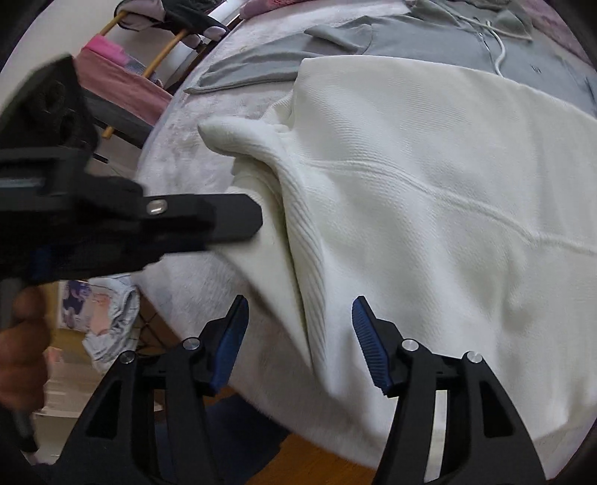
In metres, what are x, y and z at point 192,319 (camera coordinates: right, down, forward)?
(-0.149, 0.107, 0.289)

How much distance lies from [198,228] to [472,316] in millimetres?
190

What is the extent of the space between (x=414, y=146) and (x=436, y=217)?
6.6 centimetres

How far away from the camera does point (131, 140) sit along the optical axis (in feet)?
2.907

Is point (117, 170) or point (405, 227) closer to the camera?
point (405, 227)

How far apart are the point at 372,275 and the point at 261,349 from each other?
5.49 inches

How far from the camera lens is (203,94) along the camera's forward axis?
450 millimetres

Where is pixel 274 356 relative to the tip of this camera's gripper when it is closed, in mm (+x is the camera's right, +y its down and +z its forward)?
(-24, 76, 81)

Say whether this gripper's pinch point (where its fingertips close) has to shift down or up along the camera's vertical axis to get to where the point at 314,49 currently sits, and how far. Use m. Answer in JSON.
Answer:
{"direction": "up", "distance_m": 0.399}

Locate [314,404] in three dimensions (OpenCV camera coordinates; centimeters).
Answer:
(1.6, 15.3, 17.9)

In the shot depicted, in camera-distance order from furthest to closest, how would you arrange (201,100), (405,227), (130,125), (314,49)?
1. (130,125)
2. (201,100)
3. (314,49)
4. (405,227)

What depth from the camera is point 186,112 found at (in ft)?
1.545

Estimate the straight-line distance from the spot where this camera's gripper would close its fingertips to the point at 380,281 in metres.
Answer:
0.065

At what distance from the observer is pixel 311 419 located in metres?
0.175

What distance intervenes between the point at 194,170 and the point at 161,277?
0.199 m

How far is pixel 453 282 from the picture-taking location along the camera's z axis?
0.454 feet

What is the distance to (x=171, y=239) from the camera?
0.321 ft

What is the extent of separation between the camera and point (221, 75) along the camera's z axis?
0.445 meters

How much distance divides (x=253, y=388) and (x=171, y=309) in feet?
0.639

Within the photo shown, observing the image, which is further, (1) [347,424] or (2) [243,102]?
(2) [243,102]

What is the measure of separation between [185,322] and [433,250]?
322mm

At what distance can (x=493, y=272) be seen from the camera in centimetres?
12.2

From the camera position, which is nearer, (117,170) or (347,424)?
(347,424)

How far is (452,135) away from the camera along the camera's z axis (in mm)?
153

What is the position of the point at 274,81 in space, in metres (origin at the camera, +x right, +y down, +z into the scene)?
(-0.041, -0.286, 0.328)

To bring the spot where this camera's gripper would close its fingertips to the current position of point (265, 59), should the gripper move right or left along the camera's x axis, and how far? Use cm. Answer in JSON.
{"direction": "left", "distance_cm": 6.9}

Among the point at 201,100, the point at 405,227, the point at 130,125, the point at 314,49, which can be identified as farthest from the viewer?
the point at 130,125
